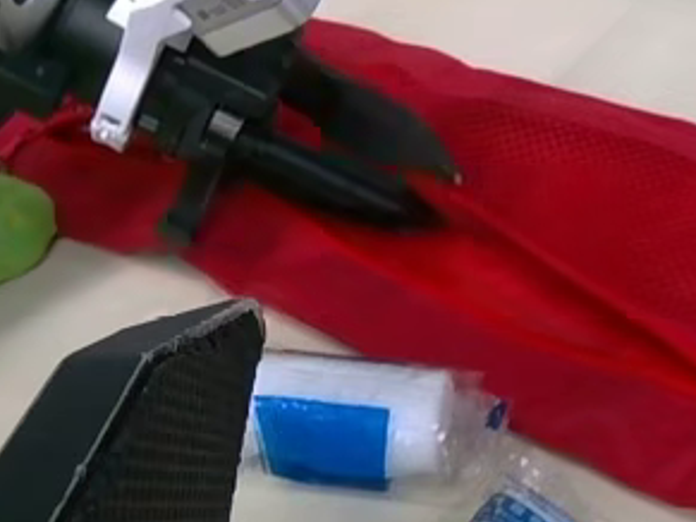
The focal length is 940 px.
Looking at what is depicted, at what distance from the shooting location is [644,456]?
25.5cm

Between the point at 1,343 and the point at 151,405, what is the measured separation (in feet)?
0.843

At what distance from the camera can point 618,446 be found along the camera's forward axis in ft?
0.848

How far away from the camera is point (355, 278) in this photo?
0.323m

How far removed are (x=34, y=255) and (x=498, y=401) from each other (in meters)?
0.176

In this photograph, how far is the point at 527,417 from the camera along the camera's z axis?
0.270 m

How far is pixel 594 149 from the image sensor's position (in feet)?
1.195

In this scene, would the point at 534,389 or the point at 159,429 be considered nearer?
the point at 159,429

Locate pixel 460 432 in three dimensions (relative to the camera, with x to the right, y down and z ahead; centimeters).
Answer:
(3.2, 4.8, 26.1)

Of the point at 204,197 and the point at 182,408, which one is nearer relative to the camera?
the point at 182,408

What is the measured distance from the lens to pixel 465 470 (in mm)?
257

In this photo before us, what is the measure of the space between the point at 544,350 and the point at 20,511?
242mm

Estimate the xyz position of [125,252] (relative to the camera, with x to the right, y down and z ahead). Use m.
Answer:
(-0.079, -0.003, 0.349)

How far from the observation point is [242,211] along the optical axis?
1.155 feet

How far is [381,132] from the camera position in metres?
0.356

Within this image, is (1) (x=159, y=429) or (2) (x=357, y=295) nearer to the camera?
(1) (x=159, y=429)

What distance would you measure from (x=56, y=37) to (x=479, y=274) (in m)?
0.159

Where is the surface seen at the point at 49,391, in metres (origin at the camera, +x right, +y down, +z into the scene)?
(-0.023, 0.010, 0.076)

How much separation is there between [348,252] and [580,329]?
0.087m

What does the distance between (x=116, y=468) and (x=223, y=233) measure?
0.921 ft

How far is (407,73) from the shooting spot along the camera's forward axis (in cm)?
44.5
